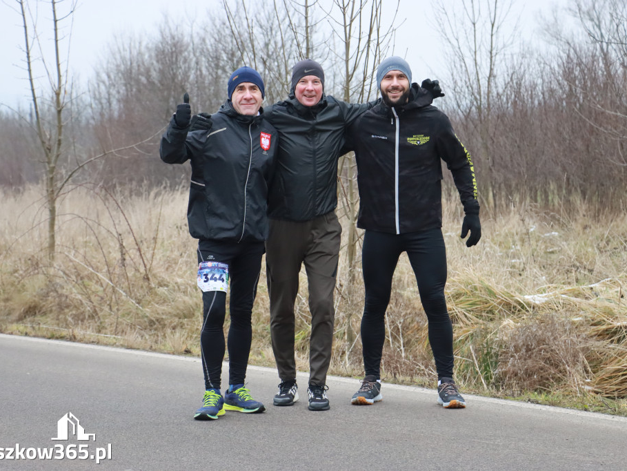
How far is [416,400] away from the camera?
525 centimetres

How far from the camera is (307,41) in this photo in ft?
23.0

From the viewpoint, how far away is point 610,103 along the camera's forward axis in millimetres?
13065

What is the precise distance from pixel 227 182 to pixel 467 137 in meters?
12.0

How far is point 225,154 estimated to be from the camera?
4679 mm

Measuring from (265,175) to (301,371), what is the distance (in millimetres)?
2324

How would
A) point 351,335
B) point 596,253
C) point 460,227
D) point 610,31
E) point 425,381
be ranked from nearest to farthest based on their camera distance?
point 425,381
point 351,335
point 596,253
point 460,227
point 610,31

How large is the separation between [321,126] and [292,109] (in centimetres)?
23

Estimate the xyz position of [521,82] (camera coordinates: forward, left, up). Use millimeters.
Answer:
(15674, -4486, 3301)

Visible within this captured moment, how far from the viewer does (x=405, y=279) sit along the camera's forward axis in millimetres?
9211

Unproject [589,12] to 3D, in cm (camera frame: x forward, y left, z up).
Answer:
(2038, -775, 627)

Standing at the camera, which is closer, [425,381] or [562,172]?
[425,381]

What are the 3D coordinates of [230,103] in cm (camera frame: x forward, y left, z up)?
(491, 56, 89)

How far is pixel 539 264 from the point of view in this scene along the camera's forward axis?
940 centimetres

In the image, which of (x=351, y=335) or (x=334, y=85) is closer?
(x=351, y=335)

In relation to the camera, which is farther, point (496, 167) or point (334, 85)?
point (496, 167)

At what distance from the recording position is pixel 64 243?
1218 cm

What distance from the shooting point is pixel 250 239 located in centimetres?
475

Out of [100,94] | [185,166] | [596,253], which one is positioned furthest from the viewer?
[100,94]

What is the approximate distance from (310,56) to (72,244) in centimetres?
631

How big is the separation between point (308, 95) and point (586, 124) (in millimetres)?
10001

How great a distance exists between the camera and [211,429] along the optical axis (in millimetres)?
4496

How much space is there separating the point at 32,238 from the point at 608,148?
10.1 metres
